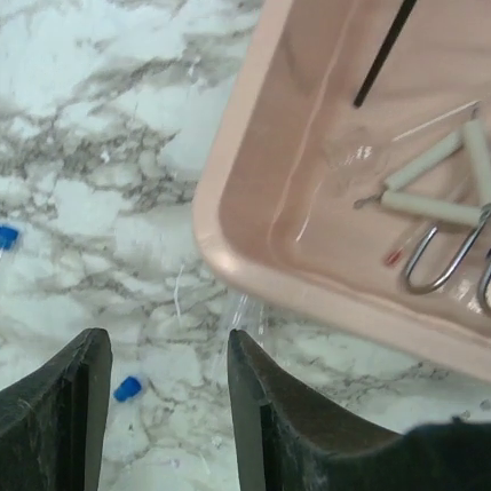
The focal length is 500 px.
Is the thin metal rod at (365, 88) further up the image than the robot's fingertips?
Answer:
yes
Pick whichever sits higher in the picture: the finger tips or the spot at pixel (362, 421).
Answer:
the finger tips
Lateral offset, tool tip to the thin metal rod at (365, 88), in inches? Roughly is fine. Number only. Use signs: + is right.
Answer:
+5
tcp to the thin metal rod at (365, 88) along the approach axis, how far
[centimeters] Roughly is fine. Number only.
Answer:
20
